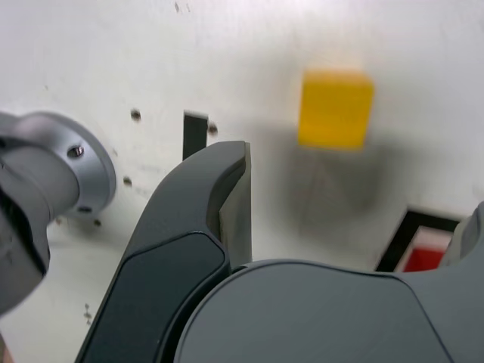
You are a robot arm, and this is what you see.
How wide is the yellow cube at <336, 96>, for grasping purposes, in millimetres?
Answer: 38
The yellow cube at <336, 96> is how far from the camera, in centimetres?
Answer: 16.6
